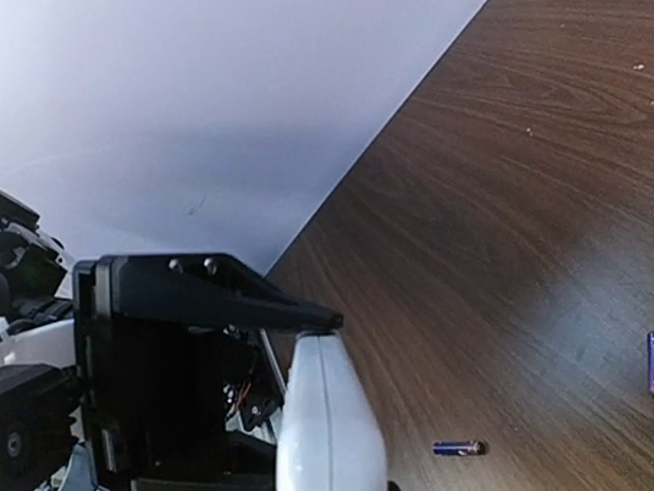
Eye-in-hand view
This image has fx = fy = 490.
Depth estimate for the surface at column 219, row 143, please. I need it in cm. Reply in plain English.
The depth of the surface at column 219, row 143 is 72.8 cm.
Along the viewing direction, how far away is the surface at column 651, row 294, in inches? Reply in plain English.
Seen from the camera, the surface at column 651, row 294 lies at a depth of 11.9 in.
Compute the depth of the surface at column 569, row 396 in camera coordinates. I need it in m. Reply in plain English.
Looking through the camera, the surface at column 569, row 396 is about 0.315 m away.
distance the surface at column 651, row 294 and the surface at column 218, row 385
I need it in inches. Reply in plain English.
The distance of the surface at column 651, row 294 from the surface at column 218, row 385 is about 11.8 in.
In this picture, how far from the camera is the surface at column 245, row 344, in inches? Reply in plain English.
Looking through the camera, the surface at column 245, row 344 is about 25.7 in away.
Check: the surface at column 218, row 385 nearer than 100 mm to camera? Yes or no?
no
